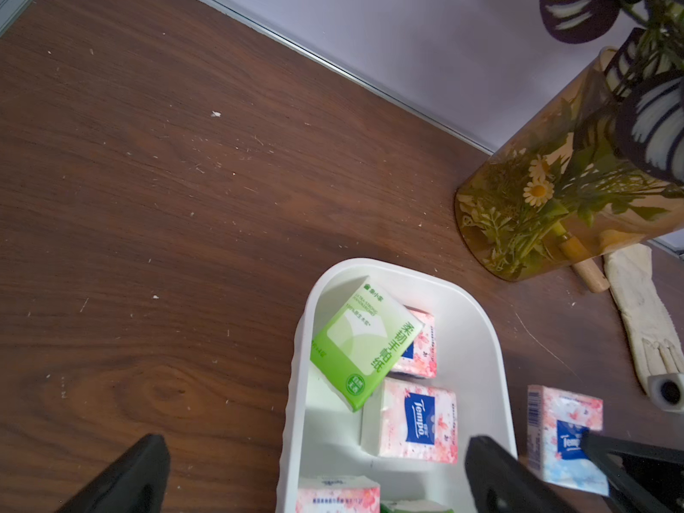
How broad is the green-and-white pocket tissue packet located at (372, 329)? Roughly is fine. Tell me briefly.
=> Maybe 5 centimetres.
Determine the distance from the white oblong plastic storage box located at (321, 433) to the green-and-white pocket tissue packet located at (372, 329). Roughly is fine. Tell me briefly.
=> About 9 centimetres, straight-line.
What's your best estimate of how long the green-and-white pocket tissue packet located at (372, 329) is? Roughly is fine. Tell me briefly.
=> Around 7 centimetres long.
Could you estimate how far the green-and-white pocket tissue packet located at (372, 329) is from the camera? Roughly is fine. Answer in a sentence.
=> The camera is 20 centimetres from the green-and-white pocket tissue packet located at (372, 329).
